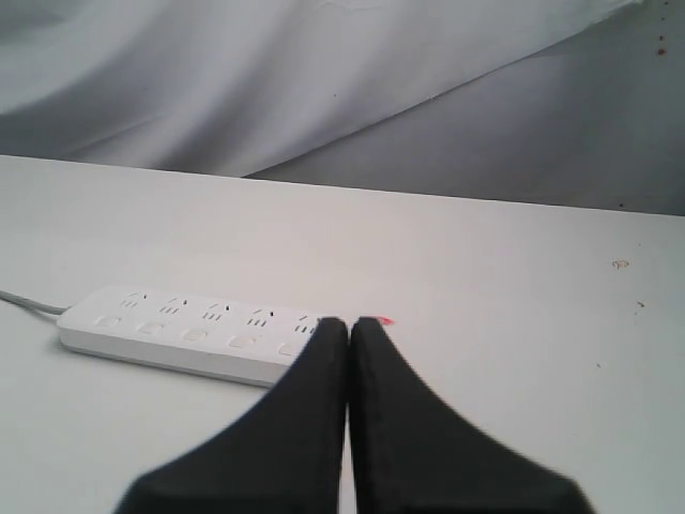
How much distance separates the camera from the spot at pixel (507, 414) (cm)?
36.5
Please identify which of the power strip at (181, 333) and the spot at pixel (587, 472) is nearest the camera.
spot at pixel (587, 472)
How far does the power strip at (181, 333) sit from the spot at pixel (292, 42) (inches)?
22.2
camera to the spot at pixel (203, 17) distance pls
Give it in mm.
841
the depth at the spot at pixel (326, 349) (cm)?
9.9
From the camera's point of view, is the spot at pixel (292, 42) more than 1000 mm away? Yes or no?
No
